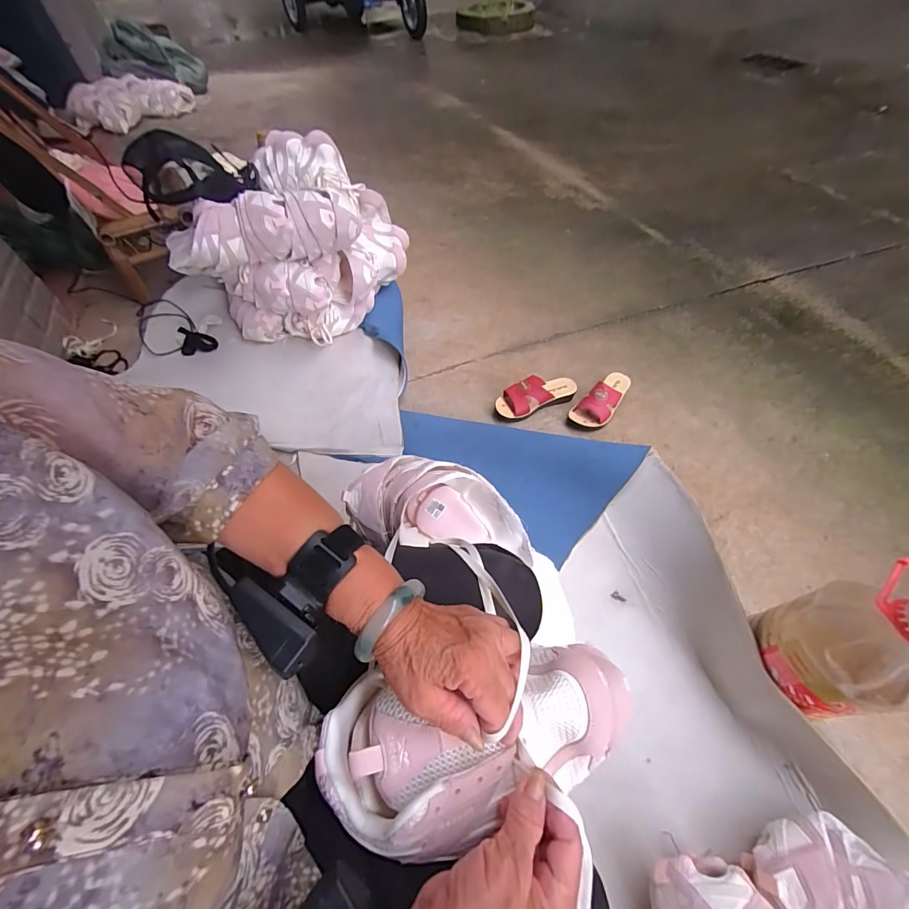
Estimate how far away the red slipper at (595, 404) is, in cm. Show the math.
Opposite edges: (627, 376), (578, 427)
Real size parallel to the image plane: about 18.1 cm
Size in the image = sqrt((627 - 578)^2 + (427 - 376)^2) = 71 px
Focal length: about 410 px
Distance from the camera = focal length * real size / size in the image = 410 * 18.1 / 71 = 104.5 cm
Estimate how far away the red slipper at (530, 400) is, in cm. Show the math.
Opposite edges: (495, 413), (574, 381)
Real size parallel to the image plane: about 22.1 cm
Size in the image = sqrt((574 - 495)^2 + (413 - 381)^2) = 85 px
Distance from the camera = focal length * real size / size in the image = 410 * 22.1 / 85 = 106.6 cm
